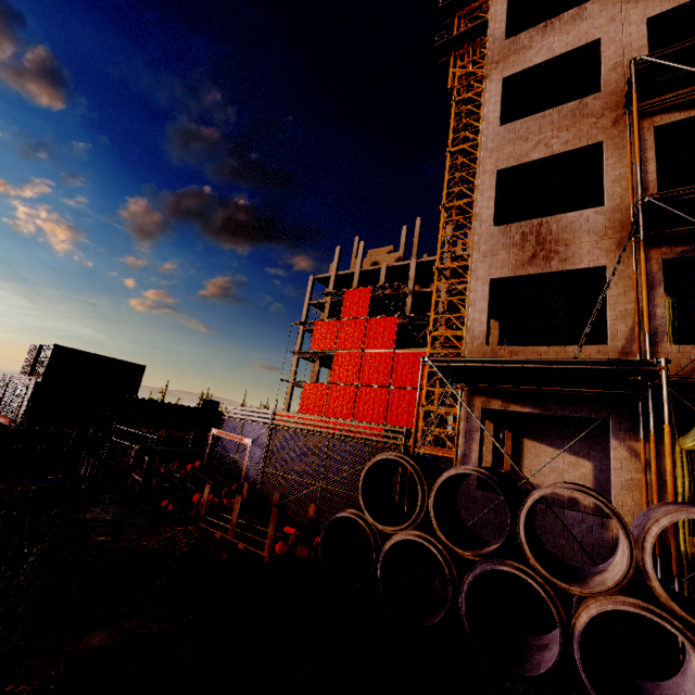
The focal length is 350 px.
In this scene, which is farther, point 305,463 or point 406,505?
point 305,463

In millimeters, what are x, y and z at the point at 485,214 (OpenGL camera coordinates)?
(4566, 4387, -11461)

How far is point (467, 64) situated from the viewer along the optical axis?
28.7 metres

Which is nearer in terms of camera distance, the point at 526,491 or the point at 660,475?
the point at 660,475

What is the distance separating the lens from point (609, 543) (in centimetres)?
757

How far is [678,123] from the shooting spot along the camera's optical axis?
9266 mm

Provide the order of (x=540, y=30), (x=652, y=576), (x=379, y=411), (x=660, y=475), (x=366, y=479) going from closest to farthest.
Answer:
(x=652, y=576)
(x=366, y=479)
(x=660, y=475)
(x=540, y=30)
(x=379, y=411)

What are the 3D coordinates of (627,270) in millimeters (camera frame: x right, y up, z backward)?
(7110, 1947, -8836)

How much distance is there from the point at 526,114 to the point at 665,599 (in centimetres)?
1674

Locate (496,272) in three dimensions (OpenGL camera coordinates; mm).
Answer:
(4599, 2325, -10703)

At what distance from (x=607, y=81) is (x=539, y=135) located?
7.07 feet

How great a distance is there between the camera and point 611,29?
10891 millimetres

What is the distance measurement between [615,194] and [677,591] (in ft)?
30.6

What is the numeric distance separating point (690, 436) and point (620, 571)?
16.7 ft

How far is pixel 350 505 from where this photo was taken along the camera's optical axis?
7629 mm

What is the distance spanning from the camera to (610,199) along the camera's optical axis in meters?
9.52

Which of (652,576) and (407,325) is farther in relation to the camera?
(407,325)

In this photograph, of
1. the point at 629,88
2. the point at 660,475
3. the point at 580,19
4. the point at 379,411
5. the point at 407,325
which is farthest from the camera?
the point at 407,325

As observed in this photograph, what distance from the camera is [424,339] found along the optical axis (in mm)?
42562

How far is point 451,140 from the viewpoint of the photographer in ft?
89.4

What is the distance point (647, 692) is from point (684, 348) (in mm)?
6819

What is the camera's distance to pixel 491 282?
35.9ft

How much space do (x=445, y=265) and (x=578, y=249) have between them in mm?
15147
